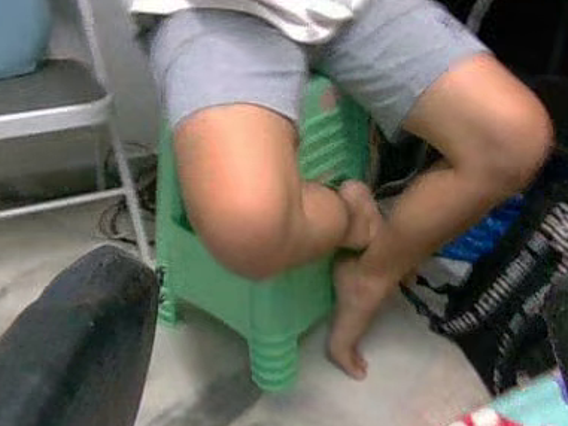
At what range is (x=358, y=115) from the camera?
1.010 metres

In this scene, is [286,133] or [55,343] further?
[286,133]

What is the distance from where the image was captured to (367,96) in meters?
0.888

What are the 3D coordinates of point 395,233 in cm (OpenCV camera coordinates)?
(17.2, 3.3, 93.8)

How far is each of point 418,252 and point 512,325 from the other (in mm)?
230

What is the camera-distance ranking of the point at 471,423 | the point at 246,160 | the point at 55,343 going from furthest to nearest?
the point at 246,160
the point at 471,423
the point at 55,343

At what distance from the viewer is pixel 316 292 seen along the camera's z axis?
1.049 meters

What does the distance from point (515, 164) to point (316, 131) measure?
0.963 ft

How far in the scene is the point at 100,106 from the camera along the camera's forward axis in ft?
3.828

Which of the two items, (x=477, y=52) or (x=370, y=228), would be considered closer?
(x=477, y=52)

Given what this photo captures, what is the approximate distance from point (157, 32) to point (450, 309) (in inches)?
27.91

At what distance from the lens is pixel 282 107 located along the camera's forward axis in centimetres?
74.5

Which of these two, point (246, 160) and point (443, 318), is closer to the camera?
point (246, 160)

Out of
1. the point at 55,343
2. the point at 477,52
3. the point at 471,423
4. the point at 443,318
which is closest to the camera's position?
the point at 55,343

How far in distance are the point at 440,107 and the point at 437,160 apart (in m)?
0.096

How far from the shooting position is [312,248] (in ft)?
2.677

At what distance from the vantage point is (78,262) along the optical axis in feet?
0.297

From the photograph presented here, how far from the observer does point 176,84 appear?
75.4 centimetres

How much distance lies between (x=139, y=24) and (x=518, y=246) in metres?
0.696

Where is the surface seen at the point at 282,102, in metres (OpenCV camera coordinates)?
(-0.001, -0.132, 0.749)

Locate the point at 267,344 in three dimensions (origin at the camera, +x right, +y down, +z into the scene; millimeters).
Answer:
(-27, 218, 994)

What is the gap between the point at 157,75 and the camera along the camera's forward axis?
0.811 meters

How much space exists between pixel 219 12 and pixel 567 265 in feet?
2.146
